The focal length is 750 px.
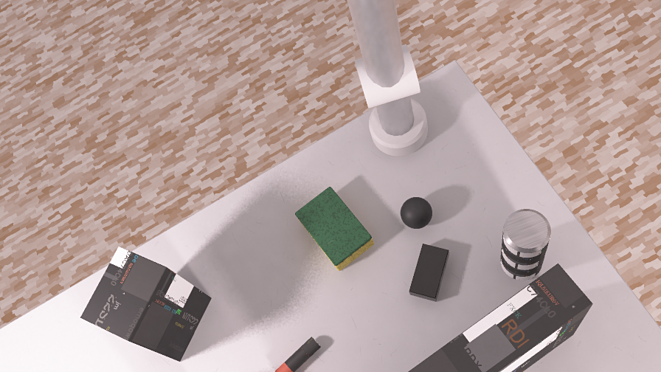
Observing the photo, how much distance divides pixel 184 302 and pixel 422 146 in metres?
0.392

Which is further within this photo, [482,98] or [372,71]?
[482,98]

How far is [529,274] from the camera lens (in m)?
0.935

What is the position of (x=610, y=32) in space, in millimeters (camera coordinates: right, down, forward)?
(735, -404, 1957)

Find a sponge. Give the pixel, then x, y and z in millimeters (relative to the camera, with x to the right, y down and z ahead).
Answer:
(335, 228), at (6, 57, 1001)

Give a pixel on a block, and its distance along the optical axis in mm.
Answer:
(428,272), 968 mm

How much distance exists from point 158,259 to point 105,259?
98.8 centimetres

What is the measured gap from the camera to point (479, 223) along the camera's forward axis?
1.000m

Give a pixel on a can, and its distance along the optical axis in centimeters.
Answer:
[524, 243], 84.3 centimeters

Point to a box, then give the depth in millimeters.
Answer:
(147, 305), 870 millimeters

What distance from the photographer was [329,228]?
1002 mm

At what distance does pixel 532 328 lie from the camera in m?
0.765

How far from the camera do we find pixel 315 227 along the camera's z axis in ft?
3.302

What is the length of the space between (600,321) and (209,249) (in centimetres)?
52.9

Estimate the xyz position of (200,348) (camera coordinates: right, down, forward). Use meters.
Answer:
(-0.176, 0.219, 1.008)

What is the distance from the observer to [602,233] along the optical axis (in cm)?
177.0

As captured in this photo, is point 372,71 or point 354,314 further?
point 354,314

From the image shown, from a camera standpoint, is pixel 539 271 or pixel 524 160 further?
pixel 524 160

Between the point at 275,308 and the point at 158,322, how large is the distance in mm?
168

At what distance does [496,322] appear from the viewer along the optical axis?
0.774 meters

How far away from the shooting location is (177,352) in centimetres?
98.8
